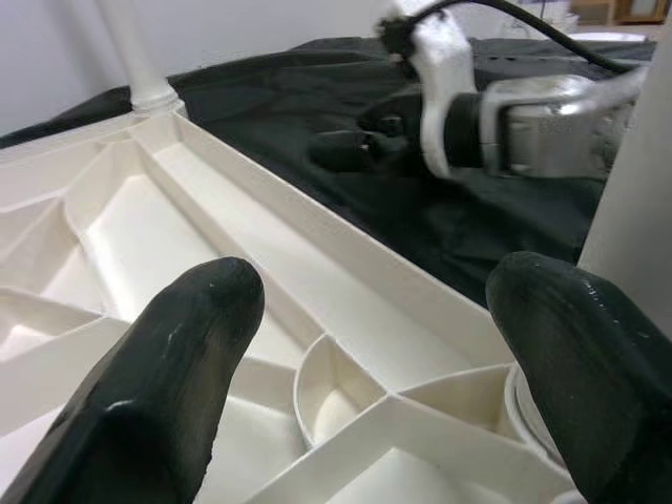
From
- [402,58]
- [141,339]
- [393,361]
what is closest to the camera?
[141,339]

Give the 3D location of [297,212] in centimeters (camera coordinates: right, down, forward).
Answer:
(-2.7, -2.5, 27.6)

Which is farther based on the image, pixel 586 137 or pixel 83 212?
pixel 83 212

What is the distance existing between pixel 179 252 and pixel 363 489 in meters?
0.180

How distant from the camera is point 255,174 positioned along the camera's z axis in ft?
1.020

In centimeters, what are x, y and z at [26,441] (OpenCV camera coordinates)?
(-12.5, 7.6, 17.1)

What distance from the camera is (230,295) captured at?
0.270ft

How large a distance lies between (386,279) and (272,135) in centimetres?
24.5

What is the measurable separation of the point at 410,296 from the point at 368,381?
0.057 metres

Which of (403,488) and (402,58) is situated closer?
(403,488)

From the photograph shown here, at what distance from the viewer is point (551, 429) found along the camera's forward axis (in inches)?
3.07

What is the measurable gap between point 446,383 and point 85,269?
0.227 metres

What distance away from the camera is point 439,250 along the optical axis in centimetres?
25.5

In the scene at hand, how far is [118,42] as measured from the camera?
402 mm

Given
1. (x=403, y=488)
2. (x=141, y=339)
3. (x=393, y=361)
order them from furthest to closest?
(x=393, y=361), (x=403, y=488), (x=141, y=339)

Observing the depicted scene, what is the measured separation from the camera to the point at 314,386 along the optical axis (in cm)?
17.1

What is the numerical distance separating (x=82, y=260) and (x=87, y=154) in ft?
0.489

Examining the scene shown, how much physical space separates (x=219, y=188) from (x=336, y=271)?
0.466ft

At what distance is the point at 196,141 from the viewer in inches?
15.22

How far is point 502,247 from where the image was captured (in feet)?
0.829

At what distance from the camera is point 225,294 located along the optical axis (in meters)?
0.081

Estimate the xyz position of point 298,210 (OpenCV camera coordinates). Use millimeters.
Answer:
(-27, -26, 275)

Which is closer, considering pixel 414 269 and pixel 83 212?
pixel 414 269
